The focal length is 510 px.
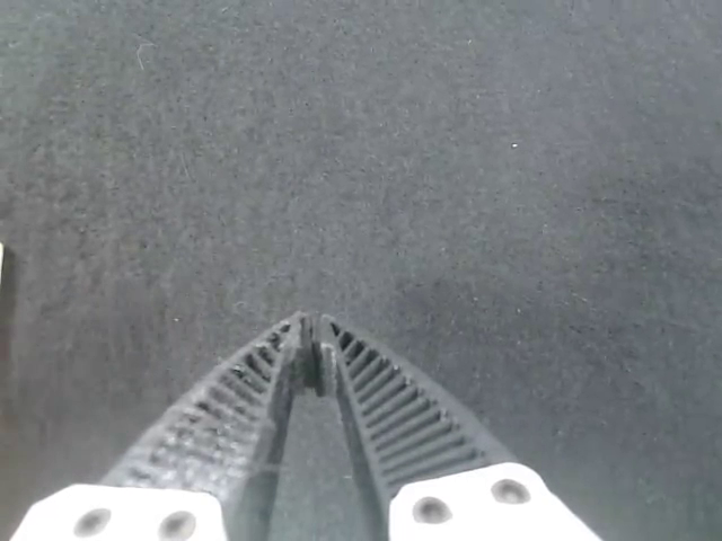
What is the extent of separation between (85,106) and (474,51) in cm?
14.8

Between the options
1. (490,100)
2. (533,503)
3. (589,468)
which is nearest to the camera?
(533,503)

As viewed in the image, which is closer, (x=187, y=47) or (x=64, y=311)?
(x=64, y=311)

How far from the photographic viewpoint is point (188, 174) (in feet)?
0.61

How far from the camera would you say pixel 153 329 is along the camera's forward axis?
171mm

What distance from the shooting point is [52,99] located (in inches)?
7.62

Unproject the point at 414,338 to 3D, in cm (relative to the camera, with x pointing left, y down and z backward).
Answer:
(-2.0, 2.5, -16.8)

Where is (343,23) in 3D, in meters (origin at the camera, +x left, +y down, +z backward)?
(0.004, -0.093, -0.200)

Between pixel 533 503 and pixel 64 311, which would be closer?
pixel 533 503

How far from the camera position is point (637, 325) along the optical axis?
168mm

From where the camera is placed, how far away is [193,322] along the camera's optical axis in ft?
0.56

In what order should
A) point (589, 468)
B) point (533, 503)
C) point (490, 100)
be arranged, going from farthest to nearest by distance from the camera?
point (490, 100) → point (589, 468) → point (533, 503)

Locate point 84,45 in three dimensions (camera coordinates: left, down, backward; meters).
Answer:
(0.105, -0.084, -0.199)

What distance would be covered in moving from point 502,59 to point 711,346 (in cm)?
12.3

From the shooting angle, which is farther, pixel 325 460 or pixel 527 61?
pixel 527 61

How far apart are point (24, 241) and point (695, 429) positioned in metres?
0.23

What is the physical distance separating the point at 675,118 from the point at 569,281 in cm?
7.5

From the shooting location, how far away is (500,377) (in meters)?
0.17

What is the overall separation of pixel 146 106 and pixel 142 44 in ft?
0.09

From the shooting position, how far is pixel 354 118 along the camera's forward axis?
0.19m

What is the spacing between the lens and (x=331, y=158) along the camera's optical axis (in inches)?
7.31

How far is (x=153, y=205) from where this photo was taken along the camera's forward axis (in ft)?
0.60

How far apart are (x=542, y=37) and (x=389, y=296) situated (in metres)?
0.12
